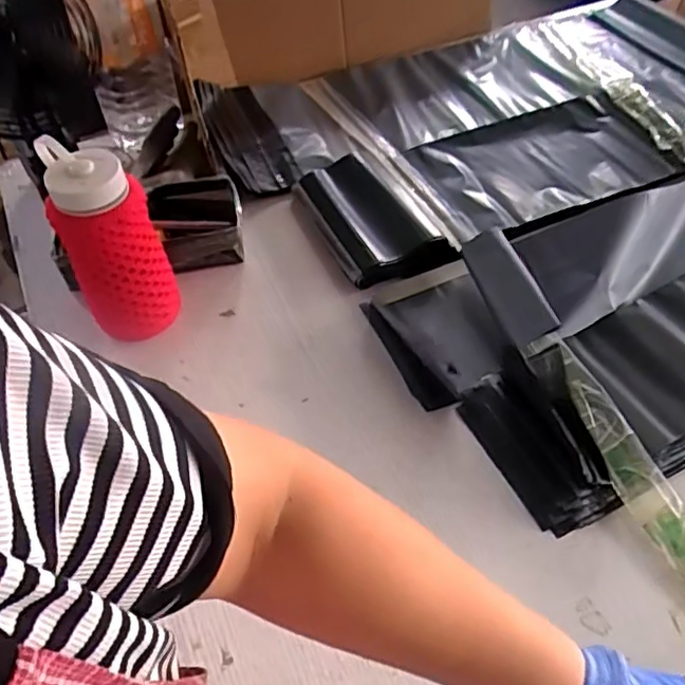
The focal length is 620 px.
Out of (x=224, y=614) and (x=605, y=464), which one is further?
(x=605, y=464)

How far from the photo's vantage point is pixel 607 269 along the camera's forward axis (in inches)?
27.86

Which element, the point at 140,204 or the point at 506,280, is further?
the point at 506,280

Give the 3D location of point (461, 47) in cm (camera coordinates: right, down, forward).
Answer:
(20.4, -50.7, 106.5)

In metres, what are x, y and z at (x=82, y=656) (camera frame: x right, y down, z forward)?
(-0.087, 0.105, 0.207)

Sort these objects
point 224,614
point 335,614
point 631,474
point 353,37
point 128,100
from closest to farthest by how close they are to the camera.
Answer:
point 335,614
point 224,614
point 631,474
point 128,100
point 353,37

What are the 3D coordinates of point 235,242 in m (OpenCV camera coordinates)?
(-0.128, -0.120, 0.743)

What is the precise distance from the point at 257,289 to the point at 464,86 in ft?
1.711

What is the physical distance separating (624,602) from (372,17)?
0.871m

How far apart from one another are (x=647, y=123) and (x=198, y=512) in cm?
90.9

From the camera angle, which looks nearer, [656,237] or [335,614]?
[335,614]

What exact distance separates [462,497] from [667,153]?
23.57 inches

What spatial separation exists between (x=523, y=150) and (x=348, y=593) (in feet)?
2.424

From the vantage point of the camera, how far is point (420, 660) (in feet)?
1.144

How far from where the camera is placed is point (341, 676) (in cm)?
49.5

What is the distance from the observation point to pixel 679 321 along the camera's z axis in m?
0.705

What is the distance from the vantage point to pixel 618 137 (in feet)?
2.945

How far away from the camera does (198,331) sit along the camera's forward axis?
2.407ft

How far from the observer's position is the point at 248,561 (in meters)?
0.319

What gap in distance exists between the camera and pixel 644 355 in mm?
674

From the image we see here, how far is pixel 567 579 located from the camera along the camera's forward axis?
539 millimetres

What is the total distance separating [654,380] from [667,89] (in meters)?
0.567

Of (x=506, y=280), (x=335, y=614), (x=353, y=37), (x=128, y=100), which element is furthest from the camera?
(x=353, y=37)
